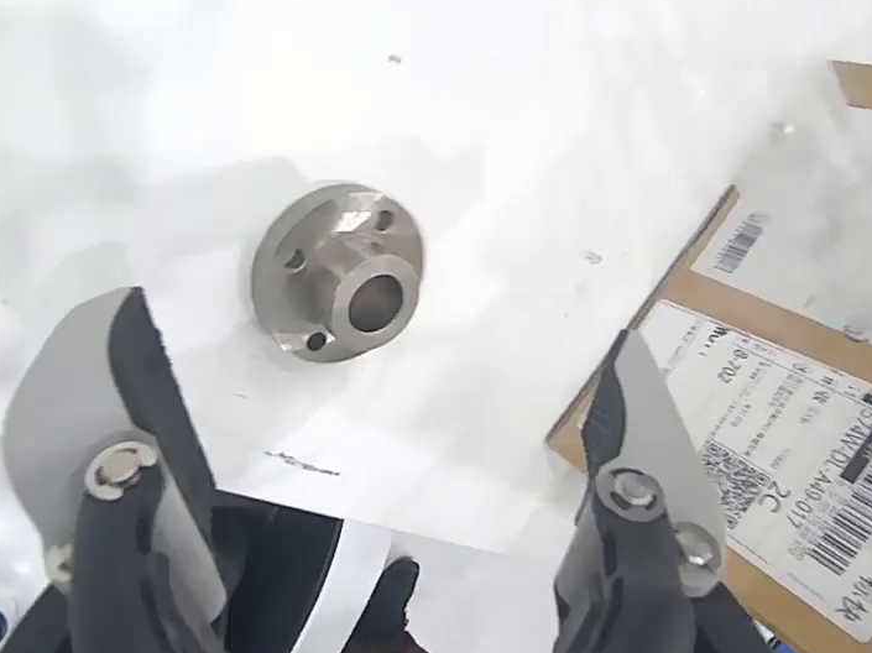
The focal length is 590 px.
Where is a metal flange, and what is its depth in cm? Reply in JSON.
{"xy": [335, 291], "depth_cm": 15.9}
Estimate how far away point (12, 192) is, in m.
0.131
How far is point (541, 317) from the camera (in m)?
0.255
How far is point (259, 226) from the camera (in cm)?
16.7
